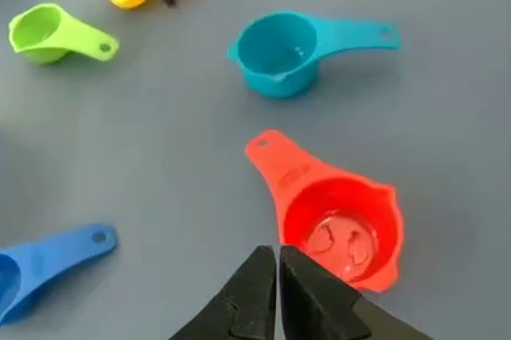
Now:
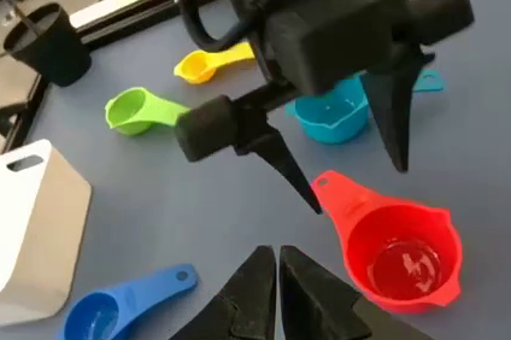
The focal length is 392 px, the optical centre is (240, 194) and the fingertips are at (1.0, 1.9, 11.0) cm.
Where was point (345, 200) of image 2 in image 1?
[286, 166]
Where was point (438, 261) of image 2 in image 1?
[377, 240]
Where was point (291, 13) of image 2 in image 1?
out of view
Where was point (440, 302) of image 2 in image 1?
[377, 287]
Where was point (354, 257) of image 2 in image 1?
[291, 227]
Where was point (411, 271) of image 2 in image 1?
[347, 248]
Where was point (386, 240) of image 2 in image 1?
[325, 212]
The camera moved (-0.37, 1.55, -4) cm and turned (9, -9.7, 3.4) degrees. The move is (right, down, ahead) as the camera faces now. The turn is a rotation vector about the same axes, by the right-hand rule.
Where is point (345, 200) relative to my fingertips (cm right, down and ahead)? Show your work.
Same point in image 1: (286, 166)
Lens distortion: small
Without the rotation = (286, 166) rotated by (-9, 9.7, -3.4) degrees = (355, 223)
Parallax in y = 223 - 200 = 23 px
Pixels from centre = 223 - 194 = 29 px
Depth = (focal length · move down - pixels from centre · move ahead) / parallax = (392 · 1.55 - 29 · (-4)) / 23 = (607.6 - (-116)) / 23 = 723.6 / 23 = 31.5 cm
Right of the camera = (x - centre x) · depth / focal length = (345 - 240) · 31.5 / 392 = 8.4 cm
Down from the camera = (y - centre y) · depth / focal length = (200 - 194) · 31.5 / 392 = 0.5 cm
From the fingertips = (right, down, depth) - fingertips = (8.4, 0.5, 31.5) - (1.0, 1.9, 11.0) = (7.4, -1.4, 20.5) cm
Would the fingertips close on that exact spot? no
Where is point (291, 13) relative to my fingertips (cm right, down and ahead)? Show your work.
Same point in image 1: out of view, so can't triangulate
Depth by eye ≈ 18.3 cm
Right of the camera = (x - centre x) · depth / focal length = (291 - 240) · 18.3 / 392 = 2.4 cm
Down from the camera = (y - centre y) · depth / focal length = (13 - 194) · 18.3 / 392 = -8.4 cm
From the fingertips = (right, down, depth) - fingertips = (2.4, -8.4, 18.3) - (1.0, 1.9, 11.0) = (1.4, -10.3, 7.3) cm
Would the fingertips close on that exact spot? no
